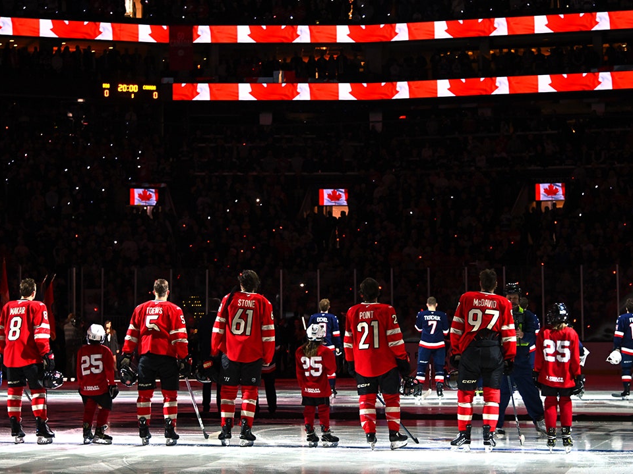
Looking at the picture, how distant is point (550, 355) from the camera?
1188 centimetres

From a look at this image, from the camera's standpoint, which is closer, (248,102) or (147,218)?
(147,218)

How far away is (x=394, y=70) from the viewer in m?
40.6

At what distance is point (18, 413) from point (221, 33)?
98.0 ft

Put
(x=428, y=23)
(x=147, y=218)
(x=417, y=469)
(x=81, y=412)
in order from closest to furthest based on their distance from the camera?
(x=417, y=469)
(x=81, y=412)
(x=147, y=218)
(x=428, y=23)

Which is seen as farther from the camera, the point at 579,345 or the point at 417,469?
the point at 579,345

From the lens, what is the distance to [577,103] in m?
40.9

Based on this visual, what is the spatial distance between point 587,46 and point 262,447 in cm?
3086

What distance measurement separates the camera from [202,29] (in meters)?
40.8

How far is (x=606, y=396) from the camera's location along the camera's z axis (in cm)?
2092

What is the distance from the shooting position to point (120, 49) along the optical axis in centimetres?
4321

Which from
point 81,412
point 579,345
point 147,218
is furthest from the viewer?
point 147,218

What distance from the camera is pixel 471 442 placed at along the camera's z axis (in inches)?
514

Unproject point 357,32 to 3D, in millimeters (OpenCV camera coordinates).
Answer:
(1629, -8232, 40648)

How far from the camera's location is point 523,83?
1535 inches

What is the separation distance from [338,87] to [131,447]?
96.4ft

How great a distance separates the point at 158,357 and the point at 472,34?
29.7 metres

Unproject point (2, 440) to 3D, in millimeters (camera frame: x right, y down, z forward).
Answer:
(-4169, 2699, 13356)

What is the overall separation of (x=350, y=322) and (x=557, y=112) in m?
31.3

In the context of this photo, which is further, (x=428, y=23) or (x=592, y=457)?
(x=428, y=23)

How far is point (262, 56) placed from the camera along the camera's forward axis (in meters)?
43.2

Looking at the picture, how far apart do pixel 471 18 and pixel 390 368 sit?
29830 mm

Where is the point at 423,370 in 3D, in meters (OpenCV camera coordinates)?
(2.29, 2.87, 21.61)
